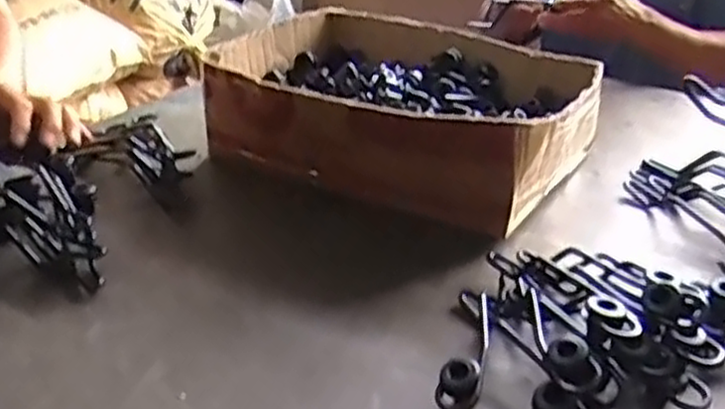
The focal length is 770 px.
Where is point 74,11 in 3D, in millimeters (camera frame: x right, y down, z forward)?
(-773, -518, 2086)

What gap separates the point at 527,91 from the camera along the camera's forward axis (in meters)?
1.06

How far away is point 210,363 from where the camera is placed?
2.097ft

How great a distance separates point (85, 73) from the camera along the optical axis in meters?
2.09

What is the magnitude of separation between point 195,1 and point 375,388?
6.382 feet

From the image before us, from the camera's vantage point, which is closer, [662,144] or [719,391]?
[719,391]

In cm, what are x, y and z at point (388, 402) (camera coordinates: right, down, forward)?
(2.1, 15.9, 61.5)

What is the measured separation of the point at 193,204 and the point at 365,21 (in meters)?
0.39

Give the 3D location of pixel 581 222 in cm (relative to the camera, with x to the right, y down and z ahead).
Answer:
(24.8, 2.1, 86.6)

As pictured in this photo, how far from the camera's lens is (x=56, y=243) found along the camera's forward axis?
764 millimetres

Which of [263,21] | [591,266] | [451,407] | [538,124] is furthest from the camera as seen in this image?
[263,21]

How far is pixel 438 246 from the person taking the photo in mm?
821

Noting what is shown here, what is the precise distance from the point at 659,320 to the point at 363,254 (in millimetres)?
322

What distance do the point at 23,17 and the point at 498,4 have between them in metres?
1.32

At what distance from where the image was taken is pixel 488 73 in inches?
41.19

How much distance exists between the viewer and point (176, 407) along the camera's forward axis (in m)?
0.60

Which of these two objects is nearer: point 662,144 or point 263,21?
point 662,144

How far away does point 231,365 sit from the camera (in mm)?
637

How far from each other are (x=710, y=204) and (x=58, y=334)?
0.69m

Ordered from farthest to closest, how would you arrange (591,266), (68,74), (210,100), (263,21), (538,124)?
(263,21), (68,74), (210,100), (538,124), (591,266)

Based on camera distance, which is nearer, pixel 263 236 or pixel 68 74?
pixel 263 236

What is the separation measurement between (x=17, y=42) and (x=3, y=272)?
42.3 centimetres

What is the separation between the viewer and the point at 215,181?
924mm
